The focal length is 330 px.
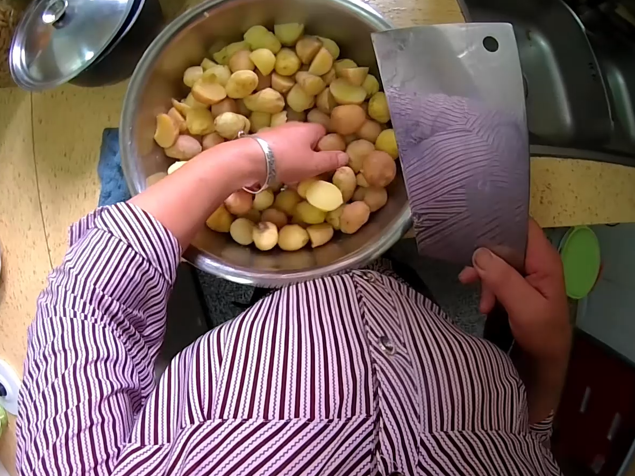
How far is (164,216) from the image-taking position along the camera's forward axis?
0.24 meters

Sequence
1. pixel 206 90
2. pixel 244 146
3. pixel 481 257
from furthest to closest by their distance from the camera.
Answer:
pixel 206 90 > pixel 244 146 > pixel 481 257

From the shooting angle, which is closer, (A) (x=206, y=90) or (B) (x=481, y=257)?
(B) (x=481, y=257)

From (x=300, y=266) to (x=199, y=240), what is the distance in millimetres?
121

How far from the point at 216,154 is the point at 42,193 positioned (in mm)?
395

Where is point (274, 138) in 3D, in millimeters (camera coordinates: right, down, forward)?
(-38, -95, 304)

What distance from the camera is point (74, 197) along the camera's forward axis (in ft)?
1.38

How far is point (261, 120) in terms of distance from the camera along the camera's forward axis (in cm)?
39.5

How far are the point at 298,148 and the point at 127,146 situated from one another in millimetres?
186

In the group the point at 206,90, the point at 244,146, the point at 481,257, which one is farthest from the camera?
the point at 206,90

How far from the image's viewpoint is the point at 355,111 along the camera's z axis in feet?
1.15

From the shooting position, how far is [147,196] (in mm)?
246

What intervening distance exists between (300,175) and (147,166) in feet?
0.57

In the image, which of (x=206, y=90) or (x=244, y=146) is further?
(x=206, y=90)

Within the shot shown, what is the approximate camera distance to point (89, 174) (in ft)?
1.38

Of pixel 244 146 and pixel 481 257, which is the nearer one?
pixel 481 257

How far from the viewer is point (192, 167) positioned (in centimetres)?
26.8

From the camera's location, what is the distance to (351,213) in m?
0.35

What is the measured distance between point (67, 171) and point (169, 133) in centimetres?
24.3

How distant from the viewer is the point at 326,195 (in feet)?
1.16

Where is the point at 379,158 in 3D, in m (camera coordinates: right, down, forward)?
(0.070, -0.086, 0.351)

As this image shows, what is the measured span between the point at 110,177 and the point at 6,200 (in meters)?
0.27

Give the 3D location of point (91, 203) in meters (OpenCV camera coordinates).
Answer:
(-0.344, -0.062, 0.424)
